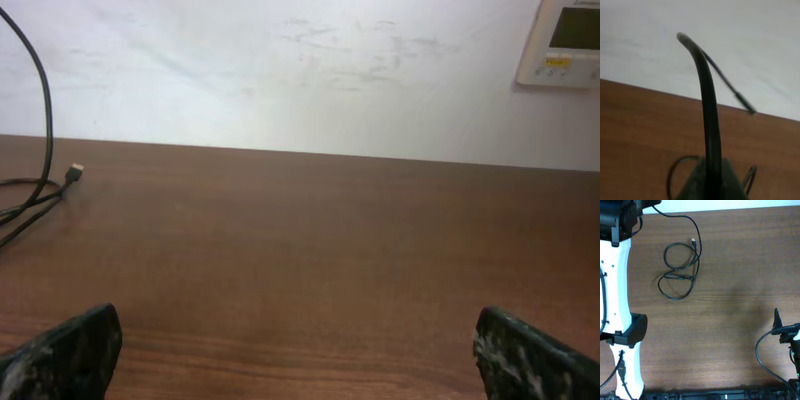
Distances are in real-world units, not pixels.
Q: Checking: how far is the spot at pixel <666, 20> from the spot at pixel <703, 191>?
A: ~330 mm
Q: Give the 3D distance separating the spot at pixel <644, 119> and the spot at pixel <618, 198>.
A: ~182 mm
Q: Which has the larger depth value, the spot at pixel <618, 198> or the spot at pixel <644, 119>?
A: the spot at pixel <644, 119>
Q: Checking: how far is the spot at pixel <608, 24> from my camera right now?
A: ~374 mm
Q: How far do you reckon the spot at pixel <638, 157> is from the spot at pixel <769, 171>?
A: ~326 mm
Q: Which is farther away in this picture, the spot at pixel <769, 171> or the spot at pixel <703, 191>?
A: the spot at pixel <769, 171>
